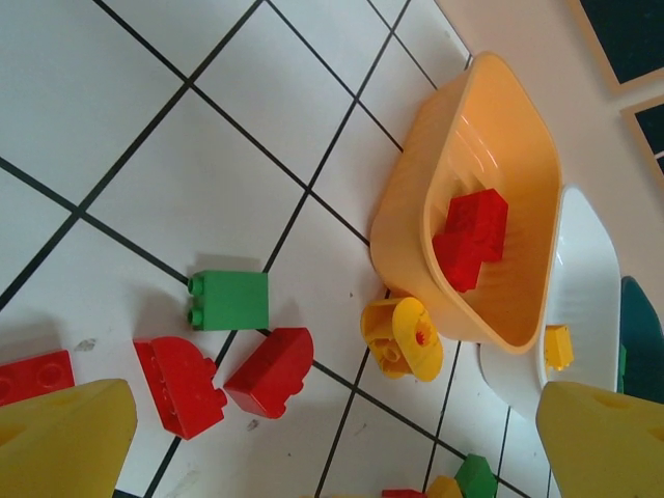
To drag the orange container @ (478, 135) toward the middle of the image, which side of it do you hold, right or left? Answer: left
Which direction, right or left from the camera's perspective, does the studded red lego @ (37, 376) travel if someone pushes it directly toward the green brick @ (229, 298)? Answer: right
Placing ten identical items end to end, which would make the longer row: ten of the orange container @ (478, 135) or the green brick @ (229, 298)? Answer: the orange container
If told to leave out the wider object, which of the orange container @ (478, 135) or the green brick @ (229, 298) would you keep? Answer: the green brick
After the wrist spins the camera 180 degrees about its viewing axis, where does the studded red lego @ (37, 376) appear, left or right? Answer: right
